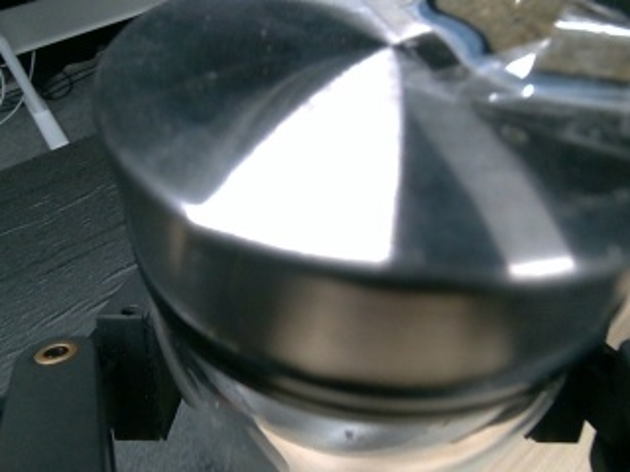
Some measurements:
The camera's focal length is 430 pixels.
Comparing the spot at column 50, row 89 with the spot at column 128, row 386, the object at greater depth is the spot at column 50, row 89.
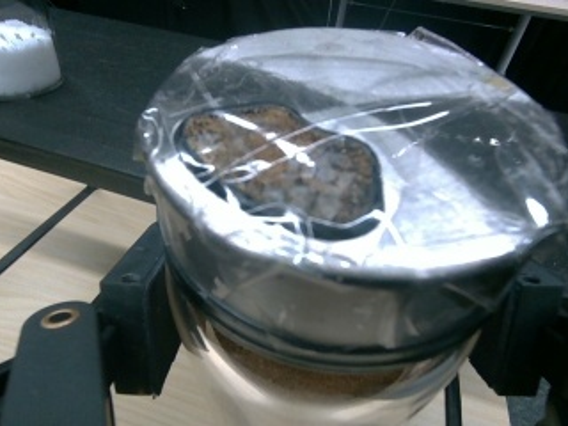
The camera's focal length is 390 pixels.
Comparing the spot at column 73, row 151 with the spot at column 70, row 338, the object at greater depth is the spot at column 73, row 151.
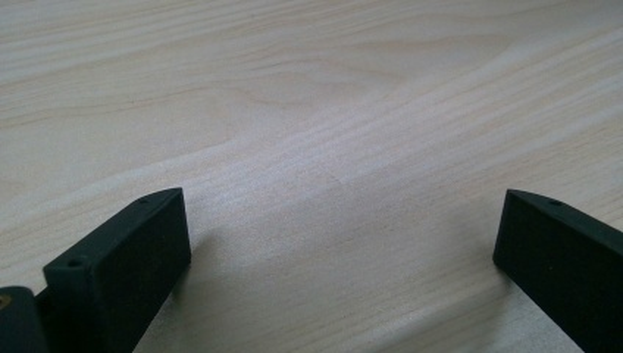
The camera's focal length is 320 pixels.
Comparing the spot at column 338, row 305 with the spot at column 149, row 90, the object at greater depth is the spot at column 149, row 90.
